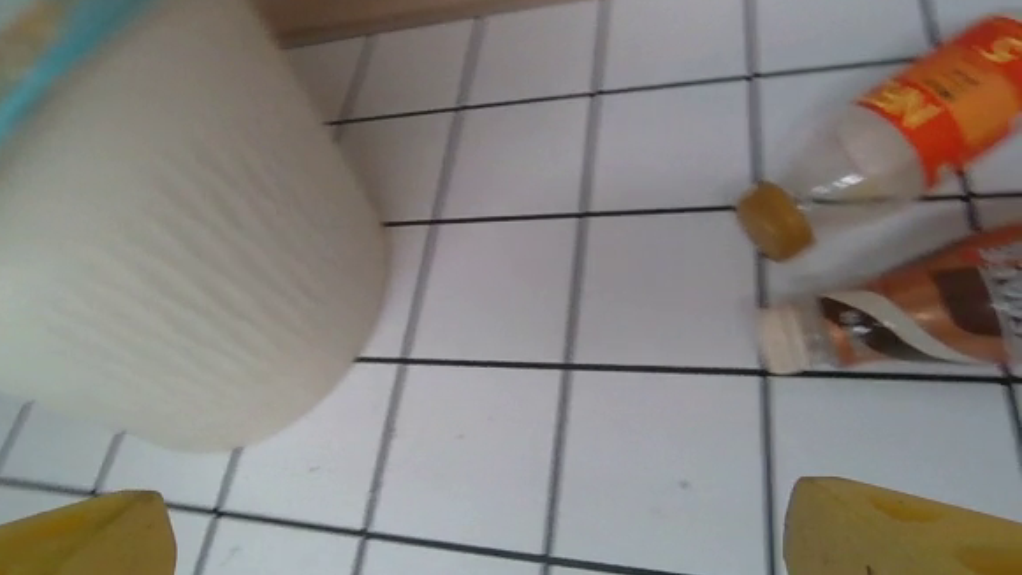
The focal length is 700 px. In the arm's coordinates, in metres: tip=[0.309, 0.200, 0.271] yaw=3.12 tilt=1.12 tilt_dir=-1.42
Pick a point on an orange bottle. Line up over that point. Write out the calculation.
Orange bottle: at (926, 116)
Spot straight below the gripper: below the image
Offset right in the image: about 0.161 m
Offset up in the image: about 0.217 m
Image right, in the arm's axes = (cos(yaw), sin(yaw)) = (cos(3.12), sin(3.12)) = (-1.000, 0.022)
Image up, in the arm's axes = (-sin(yaw), cos(yaw)) = (-0.022, -1.000)
Move = offset right * image right + offset up * image up = 0.161 * (-1.000, 0.022) + 0.217 * (-0.022, -1.000) = (-0.166, -0.213) m
Goal = tip + move = (0.309, 0.200) + (-0.166, -0.213) = (0.143, -0.013) m
Distance to move = sqrt((-0.166)^2 + (-0.213)^2) = 0.270 m
Already lined up (within 0.02 m)? 0.270 >= 0.02, so no
